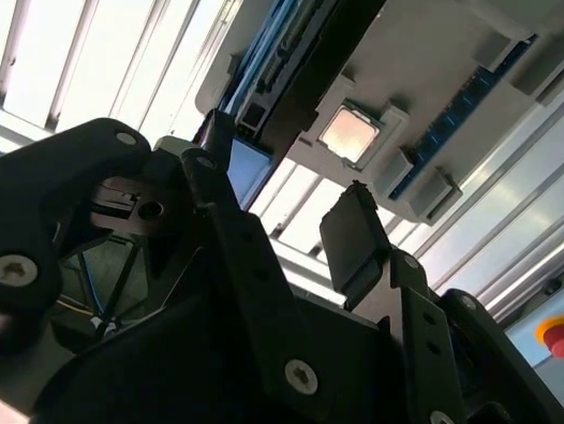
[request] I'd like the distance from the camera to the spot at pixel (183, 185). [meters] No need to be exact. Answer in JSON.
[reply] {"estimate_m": 0.10}
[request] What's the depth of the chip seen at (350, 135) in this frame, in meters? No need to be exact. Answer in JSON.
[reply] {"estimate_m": 0.30}
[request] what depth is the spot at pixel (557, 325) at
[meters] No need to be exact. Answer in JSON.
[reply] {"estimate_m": 0.38}
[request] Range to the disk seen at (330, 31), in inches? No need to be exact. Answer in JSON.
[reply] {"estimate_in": 5}
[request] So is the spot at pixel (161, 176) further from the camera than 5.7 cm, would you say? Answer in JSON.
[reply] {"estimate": true}
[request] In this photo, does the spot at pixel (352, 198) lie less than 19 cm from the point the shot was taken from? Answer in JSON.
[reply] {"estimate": true}
